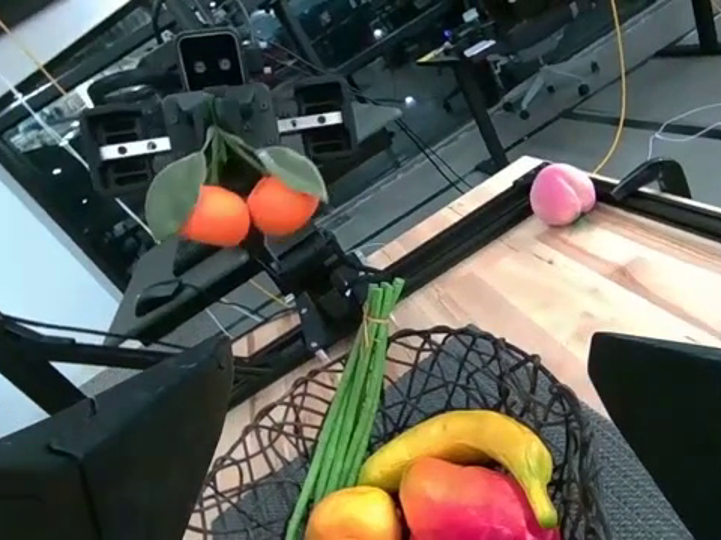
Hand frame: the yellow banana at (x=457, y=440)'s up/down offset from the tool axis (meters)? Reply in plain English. 0.191m down.
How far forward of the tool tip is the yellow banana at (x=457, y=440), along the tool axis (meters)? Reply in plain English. 0.198m along the approach axis.
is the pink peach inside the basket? No, it's out on the wooden table near the black rail.
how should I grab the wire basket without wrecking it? Grip it lightly by the rim and keep it level so nothing tips out.
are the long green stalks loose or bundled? Tied in a bundle
